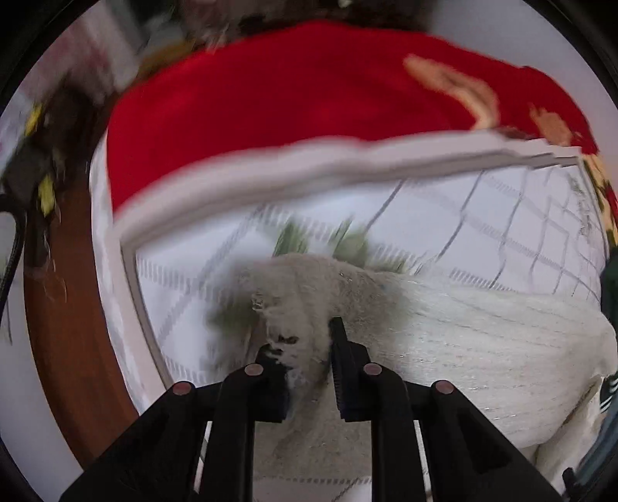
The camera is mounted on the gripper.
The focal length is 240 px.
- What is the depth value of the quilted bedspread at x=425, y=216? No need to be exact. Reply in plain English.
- Its depth is about 13 cm.
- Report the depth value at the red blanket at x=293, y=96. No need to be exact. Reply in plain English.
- Roughly 13 cm.
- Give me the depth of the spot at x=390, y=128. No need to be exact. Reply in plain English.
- Estimated at 13 cm.
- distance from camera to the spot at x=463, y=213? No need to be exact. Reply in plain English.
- 13 cm from the camera.
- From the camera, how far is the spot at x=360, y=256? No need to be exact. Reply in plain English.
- The depth is 13 cm.
